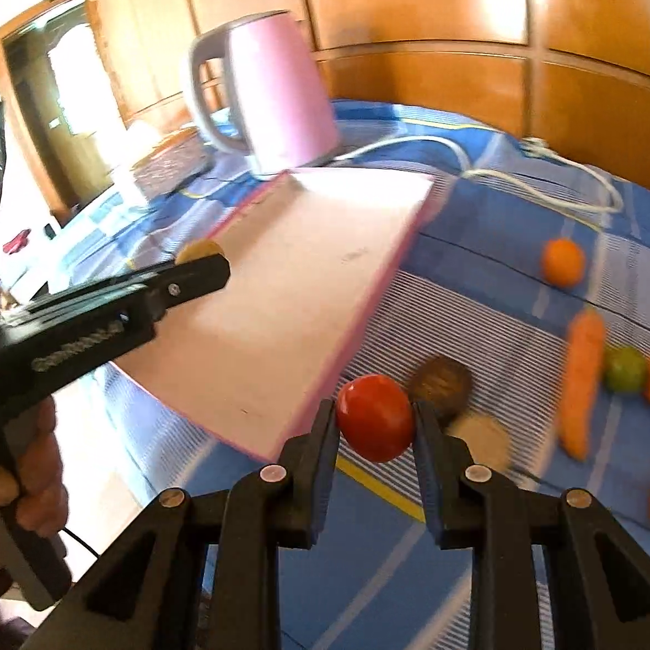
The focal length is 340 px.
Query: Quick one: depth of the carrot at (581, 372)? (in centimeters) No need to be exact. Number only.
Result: 17
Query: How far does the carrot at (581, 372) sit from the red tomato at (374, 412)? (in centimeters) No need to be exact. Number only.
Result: 14
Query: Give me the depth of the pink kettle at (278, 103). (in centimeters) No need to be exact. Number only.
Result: 35
